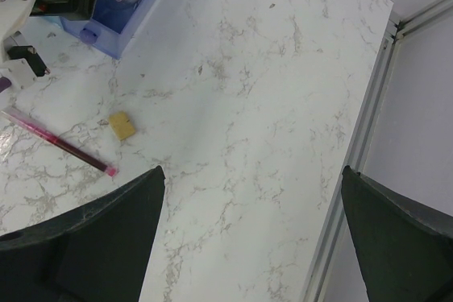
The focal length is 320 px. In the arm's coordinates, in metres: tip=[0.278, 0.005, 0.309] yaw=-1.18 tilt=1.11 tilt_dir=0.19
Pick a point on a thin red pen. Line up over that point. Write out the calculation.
Thin red pen: pixel (18, 117)
Where the gripper would land: (170, 192)
Offset right in the image ≈ -0.178 m
Offset up in the image ≈ 0.085 m
Image right, in the arm's axes = (cos(yaw), sin(yaw)) = (cos(-1.18), sin(-1.18)) = (0.381, -0.925)
Image up, in the arm's axes = (-sin(yaw), cos(yaw)) = (0.925, 0.381)
Move = offset right × image right + offset up × image up = -0.178 × (0.381, -0.925) + 0.085 × (0.925, 0.381) = (0.011, 0.197) m
New position = tip + move = (0.278, 0.005) + (0.011, 0.197) = (0.289, 0.202) m
Length of the move = √(0.011² + 0.197²) = 0.197 m
Lined up before the move (within 0.02 m)? 0.197 ≥ 0.02, so no
